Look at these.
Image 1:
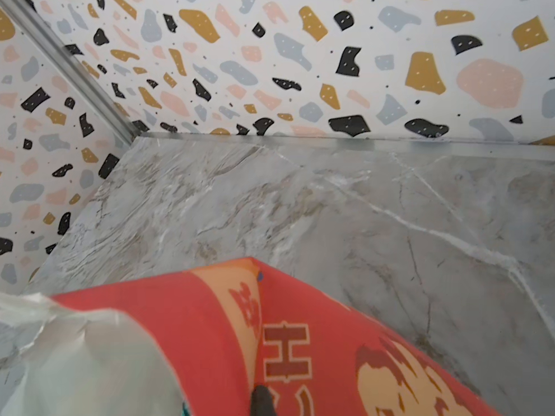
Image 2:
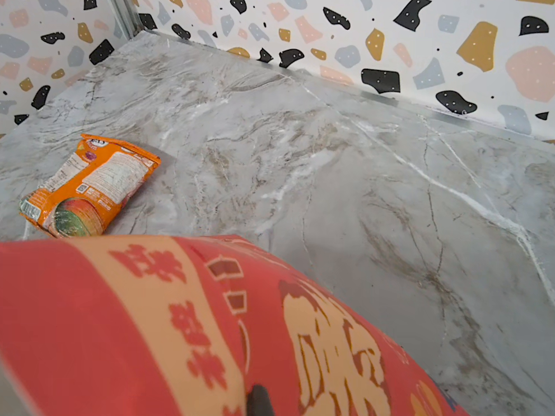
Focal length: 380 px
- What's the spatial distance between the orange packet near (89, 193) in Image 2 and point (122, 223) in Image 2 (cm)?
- The estimated distance from point (122, 223) in Image 2 to the orange packet near (89, 193) in Image 2 is 5.1 cm.
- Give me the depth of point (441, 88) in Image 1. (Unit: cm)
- Looking through the camera, point (441, 88) in Image 1 is about 42.7 cm away.
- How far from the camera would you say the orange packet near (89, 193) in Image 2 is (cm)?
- The camera sees the orange packet near (89, 193) in Image 2 at a depth of 42.9 cm.
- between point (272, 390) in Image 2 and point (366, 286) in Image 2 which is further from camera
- For point (272, 390) in Image 2 versus point (366, 286) in Image 2, the deeper object is point (366, 286) in Image 2.
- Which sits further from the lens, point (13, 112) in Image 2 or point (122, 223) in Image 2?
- As for point (122, 223) in Image 2 and point (13, 112) in Image 2, the farther away is point (13, 112) in Image 2.
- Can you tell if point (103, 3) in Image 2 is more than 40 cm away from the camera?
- yes
